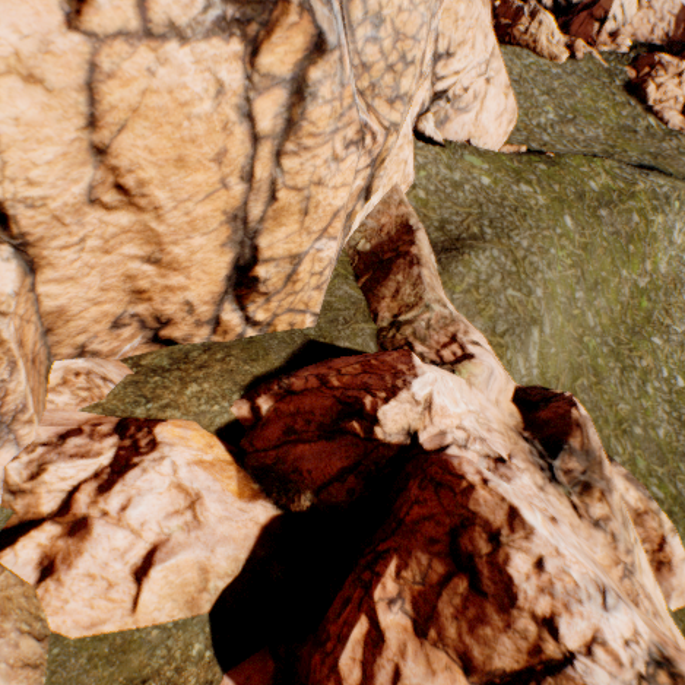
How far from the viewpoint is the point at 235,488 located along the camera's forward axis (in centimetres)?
1403

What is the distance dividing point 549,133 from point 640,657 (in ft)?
179

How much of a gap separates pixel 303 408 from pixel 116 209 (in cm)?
829

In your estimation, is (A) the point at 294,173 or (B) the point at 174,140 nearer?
(B) the point at 174,140

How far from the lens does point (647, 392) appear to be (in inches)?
1238

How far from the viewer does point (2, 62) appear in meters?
8.40

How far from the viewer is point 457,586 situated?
11.3m

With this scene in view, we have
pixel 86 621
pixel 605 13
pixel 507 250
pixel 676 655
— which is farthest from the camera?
pixel 605 13

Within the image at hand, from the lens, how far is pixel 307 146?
43.9ft

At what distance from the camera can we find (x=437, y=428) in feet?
53.7

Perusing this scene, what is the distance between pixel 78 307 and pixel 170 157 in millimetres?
4994

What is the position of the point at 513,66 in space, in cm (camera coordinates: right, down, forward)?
(2097, -3360, 5814)

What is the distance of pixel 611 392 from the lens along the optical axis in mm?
29419

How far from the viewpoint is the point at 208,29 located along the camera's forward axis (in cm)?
1006

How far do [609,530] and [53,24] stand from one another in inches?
869

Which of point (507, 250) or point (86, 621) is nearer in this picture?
point (86, 621)

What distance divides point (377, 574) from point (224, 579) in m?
4.19

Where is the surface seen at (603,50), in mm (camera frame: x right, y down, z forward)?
(37841, -42012, 68336)

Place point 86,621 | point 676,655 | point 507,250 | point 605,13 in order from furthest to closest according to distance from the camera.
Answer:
point 605,13 > point 507,250 > point 676,655 > point 86,621

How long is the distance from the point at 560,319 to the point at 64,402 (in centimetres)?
2612

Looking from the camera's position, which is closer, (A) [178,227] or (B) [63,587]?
(B) [63,587]

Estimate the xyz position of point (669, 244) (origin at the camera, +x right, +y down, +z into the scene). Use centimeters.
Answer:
(2913, -862, 4106)

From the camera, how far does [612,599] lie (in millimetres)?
11664
